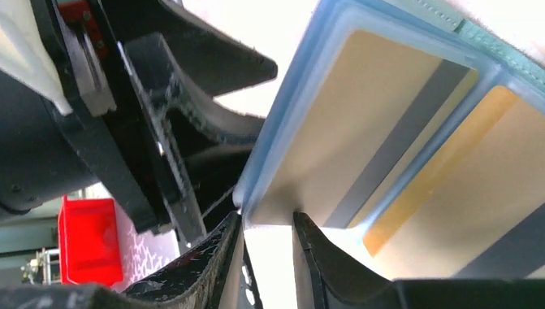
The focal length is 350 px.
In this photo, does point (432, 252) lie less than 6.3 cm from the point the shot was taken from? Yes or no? No
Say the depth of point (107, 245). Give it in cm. Approximately 57.2 cm
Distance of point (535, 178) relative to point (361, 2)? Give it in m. Approximately 0.078 m
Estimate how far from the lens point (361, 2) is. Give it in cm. Approximately 9.2 cm
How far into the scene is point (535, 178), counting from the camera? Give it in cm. Approximately 10.9 cm
